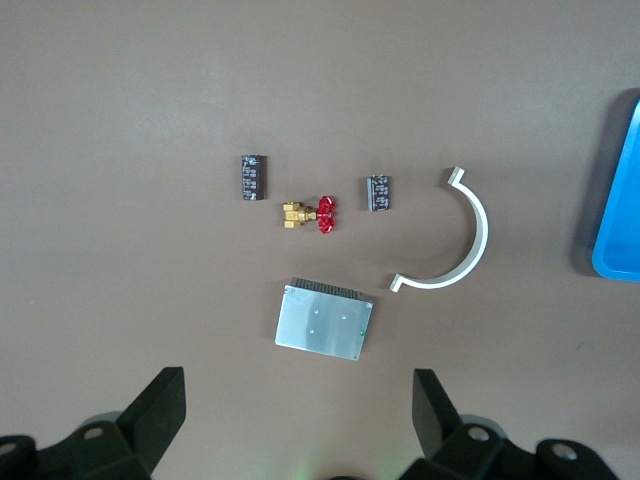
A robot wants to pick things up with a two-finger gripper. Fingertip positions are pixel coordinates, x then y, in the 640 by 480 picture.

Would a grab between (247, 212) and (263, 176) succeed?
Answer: No

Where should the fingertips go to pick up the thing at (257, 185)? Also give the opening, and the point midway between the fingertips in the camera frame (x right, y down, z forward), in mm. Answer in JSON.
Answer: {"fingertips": [[238, 177], [270, 176]], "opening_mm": 46, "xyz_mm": [-98, -96, 551]}

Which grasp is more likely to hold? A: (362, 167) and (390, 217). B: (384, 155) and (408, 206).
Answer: A

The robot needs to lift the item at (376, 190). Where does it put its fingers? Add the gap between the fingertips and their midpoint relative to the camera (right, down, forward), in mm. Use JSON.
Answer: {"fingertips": [[360, 193], [393, 190]], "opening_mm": 47, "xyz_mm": [77, -74, 552]}

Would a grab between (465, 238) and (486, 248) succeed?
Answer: Yes

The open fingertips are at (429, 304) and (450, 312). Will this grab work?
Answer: No

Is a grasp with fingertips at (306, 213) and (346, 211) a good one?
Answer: Yes

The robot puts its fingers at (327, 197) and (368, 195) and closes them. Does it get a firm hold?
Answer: No

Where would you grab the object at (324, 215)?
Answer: [[311, 212], [340, 212]]

